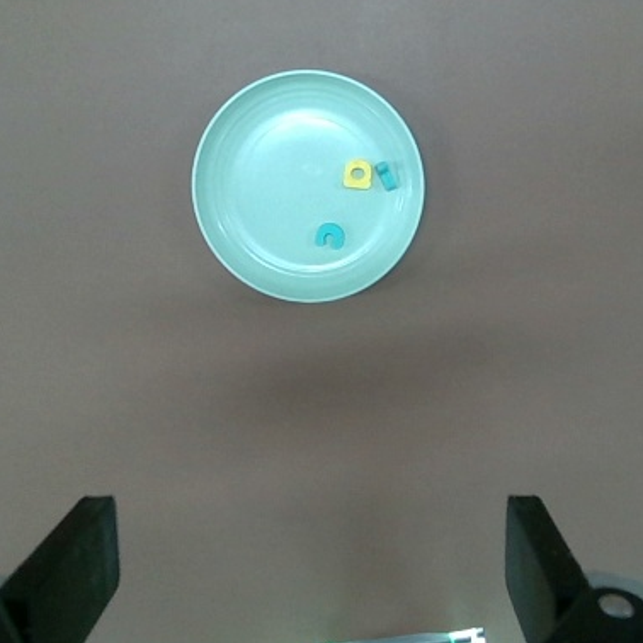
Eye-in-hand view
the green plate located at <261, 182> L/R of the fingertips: left
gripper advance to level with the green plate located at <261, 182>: 0.42m
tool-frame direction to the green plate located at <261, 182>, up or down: up
